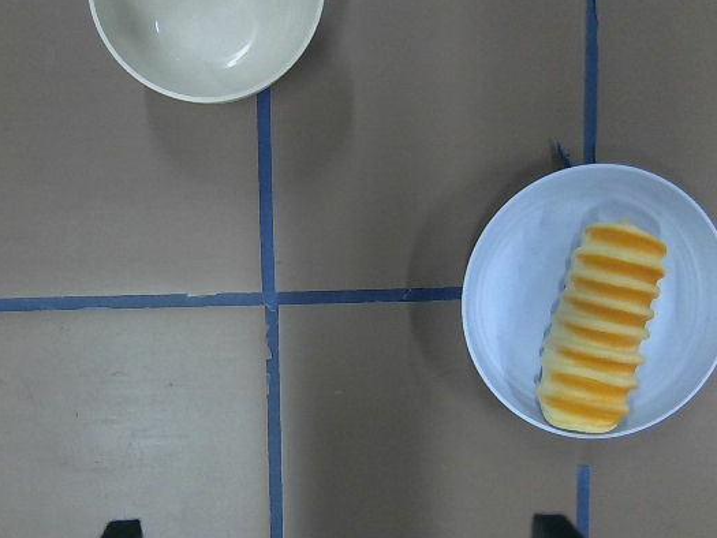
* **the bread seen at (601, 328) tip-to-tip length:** 0.15 meters
